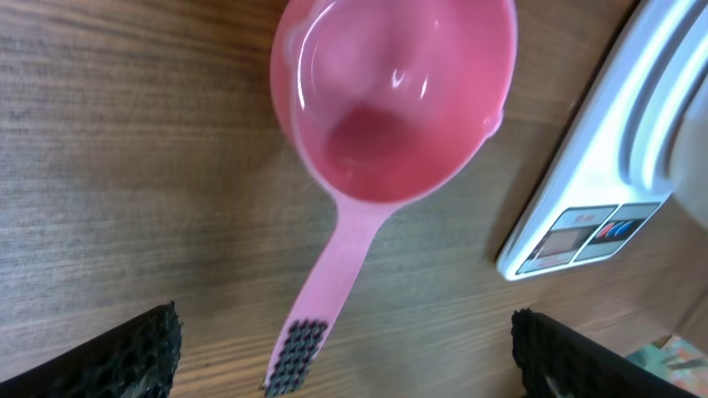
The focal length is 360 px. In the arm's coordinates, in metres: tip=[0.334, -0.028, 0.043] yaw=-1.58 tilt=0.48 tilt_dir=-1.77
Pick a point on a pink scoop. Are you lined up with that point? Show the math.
Pink scoop: pixel (392, 67)
Spot straight below the gripper: (315, 267)
Gap right in the image ≈ 0.043 m
Gap up in the image ≈ 0.053 m
Image right, in the arm's axes = (cos(yaw), sin(yaw)) = (cos(-1.58), sin(-1.58)) = (-0.009, -1.000)
Image up, in the arm's axes = (-sin(yaw), cos(yaw)) = (1.000, -0.009)
Move = gap right × image right + gap up × image up = 0.043 × (-0.009, -1.000) + 0.053 × (1.000, -0.009) = (0.053, -0.043) m
New position = tip + move = (0.334, -0.028) + (0.053, -0.043) = (0.387, -0.071) m
Distance to move = √(0.053² + (-0.043)²) = 0.068 m
Lined up (within 0.02 m)? 0.068 ≥ 0.02, so no
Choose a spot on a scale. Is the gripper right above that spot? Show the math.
Scale: pixel (605, 188)
Spot straight below the gripper: (315, 267)
Gap right in the image ≈ 0.187 m
Gap up in the image ≈ -0.023 m, after correcting for the viewing angle (in raw pixels, the point is above the landing spot)
Image right, in the arm's axes = (cos(yaw), sin(yaw)) = (cos(-1.58), sin(-1.58)) = (-0.009, -1.000)
Image up, in the arm's axes = (-sin(yaw), cos(yaw)) = (1.000, -0.009)
Move = gap right × image right + gap up × image up = 0.187 × (-0.009, -1.000) + (-0.023) × (1.000, -0.009) = (-0.025, -0.187) m
New position = tip + move = (0.334, -0.028) + (-0.025, -0.187) = (0.309, -0.215) m
Distance to move = √((-0.025)² + (-0.187)²) = 0.189 m
Lined up (within 0.02 m)? 0.189 ≥ 0.02, so no
